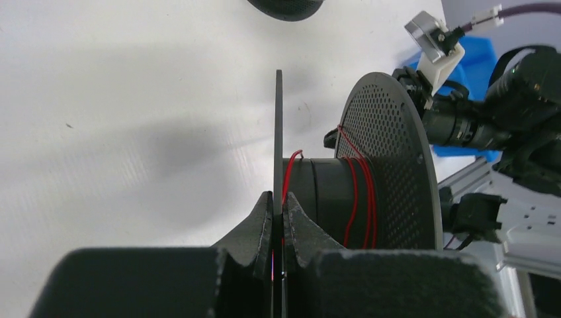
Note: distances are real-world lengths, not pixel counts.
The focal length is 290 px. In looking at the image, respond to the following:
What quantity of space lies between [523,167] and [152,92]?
0.44 meters

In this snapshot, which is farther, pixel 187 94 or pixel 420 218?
pixel 187 94

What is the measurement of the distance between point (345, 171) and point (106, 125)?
288mm

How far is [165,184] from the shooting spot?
0.36 metres

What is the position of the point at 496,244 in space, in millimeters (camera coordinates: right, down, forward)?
(370, 138, 469)

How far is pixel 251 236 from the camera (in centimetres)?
8.3

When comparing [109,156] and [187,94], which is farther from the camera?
[187,94]

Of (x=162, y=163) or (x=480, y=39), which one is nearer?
(x=162, y=163)

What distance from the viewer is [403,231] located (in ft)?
0.45

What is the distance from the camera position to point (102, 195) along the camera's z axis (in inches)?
12.75

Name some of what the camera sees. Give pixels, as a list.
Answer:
- thin red cable (370,192)

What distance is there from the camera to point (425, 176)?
12.5 cm

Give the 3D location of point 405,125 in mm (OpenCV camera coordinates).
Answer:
(64, -20, 144)

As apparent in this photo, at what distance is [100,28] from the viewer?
325mm

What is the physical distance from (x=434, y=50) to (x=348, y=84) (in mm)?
256

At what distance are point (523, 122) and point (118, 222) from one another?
0.46 m

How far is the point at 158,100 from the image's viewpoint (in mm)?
356

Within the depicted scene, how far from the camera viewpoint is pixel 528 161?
0.29 metres
